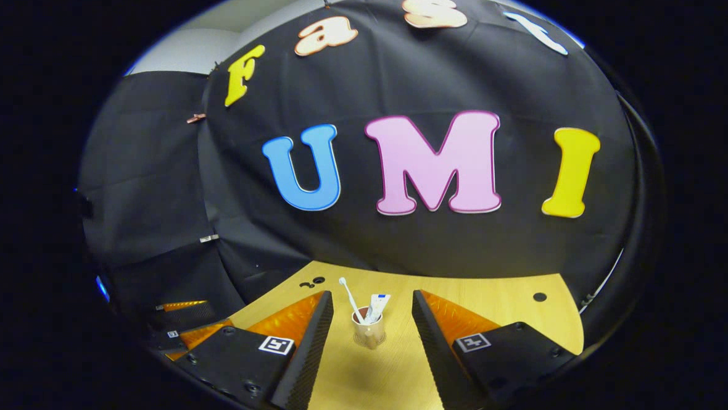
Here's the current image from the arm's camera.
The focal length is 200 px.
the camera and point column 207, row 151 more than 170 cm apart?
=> No
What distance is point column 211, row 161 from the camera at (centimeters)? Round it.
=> 77
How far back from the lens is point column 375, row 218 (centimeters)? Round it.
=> 63
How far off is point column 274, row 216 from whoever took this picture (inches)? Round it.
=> 33
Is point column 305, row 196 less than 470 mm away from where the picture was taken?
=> No
